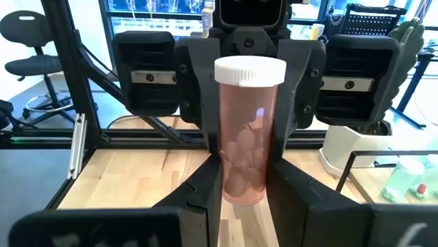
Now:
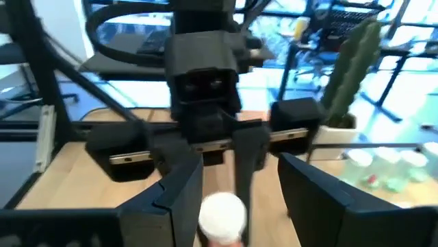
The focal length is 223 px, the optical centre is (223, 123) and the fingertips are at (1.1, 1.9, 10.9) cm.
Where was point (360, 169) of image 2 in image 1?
[412, 177]
